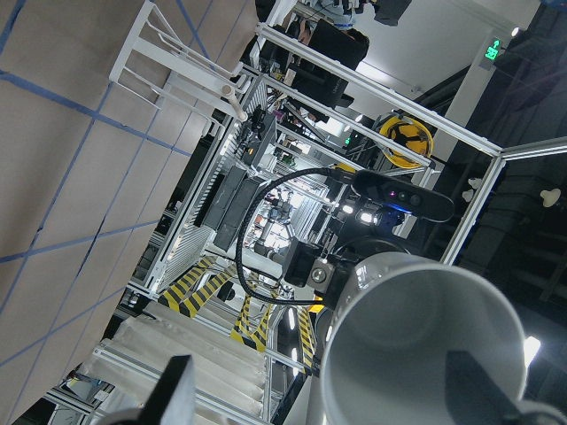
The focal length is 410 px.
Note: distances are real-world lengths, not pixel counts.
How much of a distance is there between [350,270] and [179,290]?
1988 mm

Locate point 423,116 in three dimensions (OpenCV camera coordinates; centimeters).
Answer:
(43.7, -31.2, 131.0)

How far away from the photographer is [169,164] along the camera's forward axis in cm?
115.9

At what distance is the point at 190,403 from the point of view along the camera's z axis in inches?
5.53

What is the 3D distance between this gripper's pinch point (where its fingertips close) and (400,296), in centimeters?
9.4

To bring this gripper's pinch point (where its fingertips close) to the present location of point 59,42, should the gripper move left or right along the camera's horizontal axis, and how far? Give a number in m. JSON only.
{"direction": "left", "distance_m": 0.274}

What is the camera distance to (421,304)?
0.231 meters

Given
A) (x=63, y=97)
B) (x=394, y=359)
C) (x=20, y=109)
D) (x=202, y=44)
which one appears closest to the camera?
(x=394, y=359)

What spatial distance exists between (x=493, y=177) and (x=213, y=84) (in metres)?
1.104

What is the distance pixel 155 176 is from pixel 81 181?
392 millimetres

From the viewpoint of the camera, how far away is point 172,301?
196.4cm

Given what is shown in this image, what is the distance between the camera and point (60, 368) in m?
1.106

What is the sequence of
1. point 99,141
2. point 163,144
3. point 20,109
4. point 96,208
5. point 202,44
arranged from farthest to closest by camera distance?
point 163,144
point 202,44
point 96,208
point 99,141
point 20,109

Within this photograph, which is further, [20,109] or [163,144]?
[163,144]

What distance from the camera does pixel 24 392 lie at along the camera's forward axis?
0.918 m

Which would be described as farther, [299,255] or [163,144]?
[163,144]

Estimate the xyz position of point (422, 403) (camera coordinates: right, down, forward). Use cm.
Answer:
(6.6, 9.2, 19.9)

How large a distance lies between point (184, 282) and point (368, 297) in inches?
85.64

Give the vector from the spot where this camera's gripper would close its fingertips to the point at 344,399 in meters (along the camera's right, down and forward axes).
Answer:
(0.015, 0.029, 0.031)

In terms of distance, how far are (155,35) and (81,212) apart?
1.122 ft

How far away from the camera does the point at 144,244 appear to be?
4.420ft

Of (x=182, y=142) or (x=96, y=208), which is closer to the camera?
(x=96, y=208)

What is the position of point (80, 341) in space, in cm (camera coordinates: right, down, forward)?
(-57.9, 35.9, 115.6)

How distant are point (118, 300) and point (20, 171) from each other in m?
0.937

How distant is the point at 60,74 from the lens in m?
0.504

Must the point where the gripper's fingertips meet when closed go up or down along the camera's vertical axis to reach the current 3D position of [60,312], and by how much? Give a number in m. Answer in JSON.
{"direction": "down", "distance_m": 0.158}

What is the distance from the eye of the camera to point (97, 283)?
1054 mm
